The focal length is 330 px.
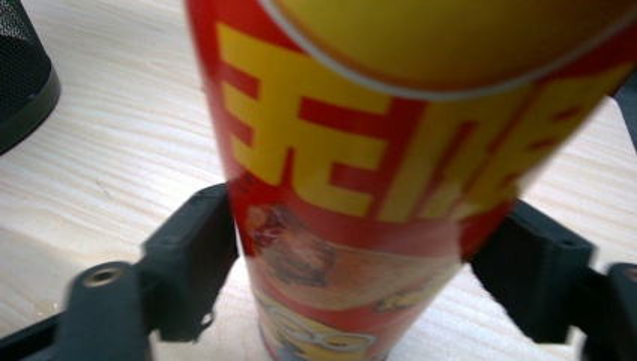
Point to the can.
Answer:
(391, 181)

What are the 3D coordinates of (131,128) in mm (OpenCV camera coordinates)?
(-140, -39, 244)

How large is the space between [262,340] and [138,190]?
0.404 ft

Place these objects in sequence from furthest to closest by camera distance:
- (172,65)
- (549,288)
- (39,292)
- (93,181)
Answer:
(172,65), (93,181), (39,292), (549,288)

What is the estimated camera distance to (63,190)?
202 mm

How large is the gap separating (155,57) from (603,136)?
0.41 m

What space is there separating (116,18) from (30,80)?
0.16m

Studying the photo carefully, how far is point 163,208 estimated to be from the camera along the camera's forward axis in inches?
7.80

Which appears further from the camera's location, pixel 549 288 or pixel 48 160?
pixel 48 160

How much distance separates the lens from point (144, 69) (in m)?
0.30

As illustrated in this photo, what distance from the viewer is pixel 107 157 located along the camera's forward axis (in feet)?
0.73

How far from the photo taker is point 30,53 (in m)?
0.24

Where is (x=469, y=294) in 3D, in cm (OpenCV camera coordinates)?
(8.1, 6.1, 17.4)

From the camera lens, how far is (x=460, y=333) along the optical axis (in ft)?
0.53

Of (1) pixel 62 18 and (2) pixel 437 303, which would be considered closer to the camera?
(2) pixel 437 303

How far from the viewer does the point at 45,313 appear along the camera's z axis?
0.15 metres

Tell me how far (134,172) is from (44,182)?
0.05 meters

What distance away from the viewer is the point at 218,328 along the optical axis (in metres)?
0.15
